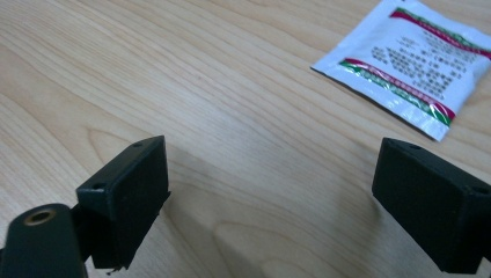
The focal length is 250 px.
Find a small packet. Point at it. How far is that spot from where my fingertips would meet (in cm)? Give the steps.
Where the fingertips would meet: at (265, 153), depth ~ 11.2 cm
Small packet: at (411, 58), depth ~ 13.1 cm
Ahead = object depth - fingertip depth = 13.1 - 11.2 = 1.9 cm
Right of the fingertips ~ 7.8 cm
Down from the fingertips ~ -4.9 cm
Distance = sqrt(ahead**2 + right**2 + down**2) = sqrt(1.9**2 + 7.8**2 + (-4.9)**2) = 9.4 cm
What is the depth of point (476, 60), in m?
0.132
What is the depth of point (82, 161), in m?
0.111
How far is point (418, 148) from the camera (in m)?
0.079
